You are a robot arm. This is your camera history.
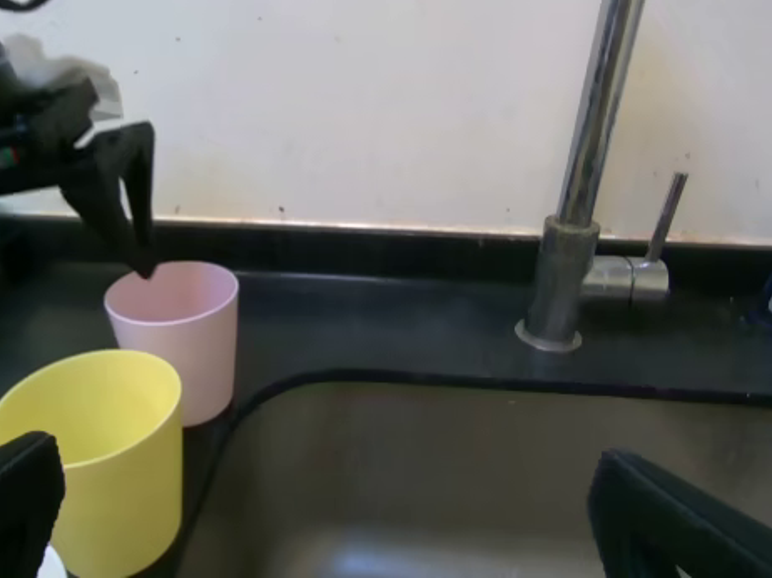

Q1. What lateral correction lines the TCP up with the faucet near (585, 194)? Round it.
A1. 0.17 m to the right.

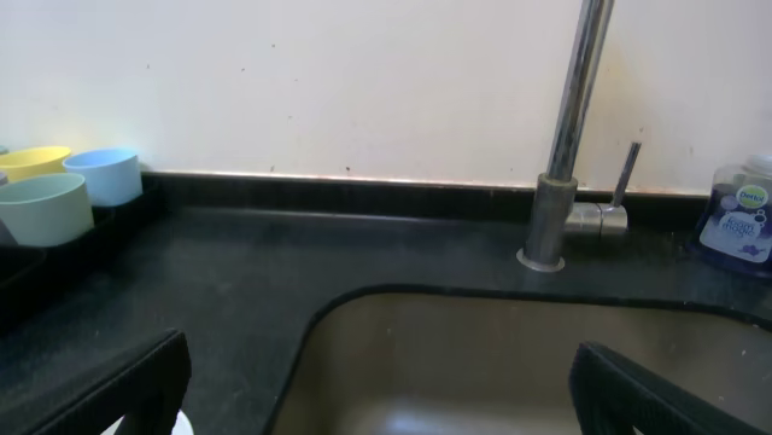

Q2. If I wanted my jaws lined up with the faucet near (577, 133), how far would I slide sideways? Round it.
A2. Roughly 0.17 m to the right.

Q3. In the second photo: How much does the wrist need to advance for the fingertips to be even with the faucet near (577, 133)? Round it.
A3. Something like 0.28 m.

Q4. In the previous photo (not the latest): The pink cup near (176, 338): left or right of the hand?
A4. Left, I think.

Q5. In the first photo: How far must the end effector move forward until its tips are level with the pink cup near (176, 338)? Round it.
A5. 0.17 m ahead.

